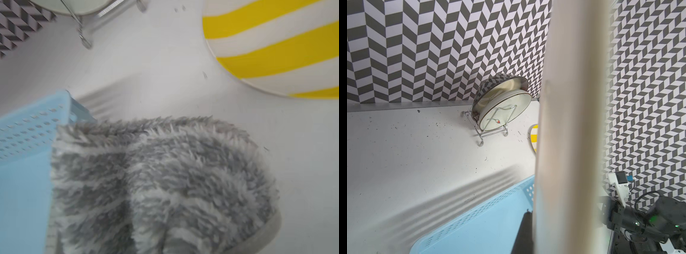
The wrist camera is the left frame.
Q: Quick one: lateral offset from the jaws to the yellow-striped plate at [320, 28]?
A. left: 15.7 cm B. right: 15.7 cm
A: B
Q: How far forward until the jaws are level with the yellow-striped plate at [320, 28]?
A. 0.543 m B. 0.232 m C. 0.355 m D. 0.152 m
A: D
